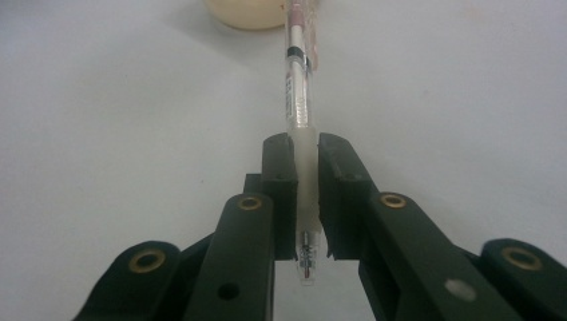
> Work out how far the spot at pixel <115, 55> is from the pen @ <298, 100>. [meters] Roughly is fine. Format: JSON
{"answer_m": 0.21}
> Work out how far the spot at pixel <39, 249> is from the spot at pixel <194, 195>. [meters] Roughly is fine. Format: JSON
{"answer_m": 0.09}
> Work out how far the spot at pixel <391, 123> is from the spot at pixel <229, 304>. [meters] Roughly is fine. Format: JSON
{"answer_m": 0.16}
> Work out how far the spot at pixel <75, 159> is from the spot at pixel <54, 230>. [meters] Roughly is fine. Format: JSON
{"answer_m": 0.05}
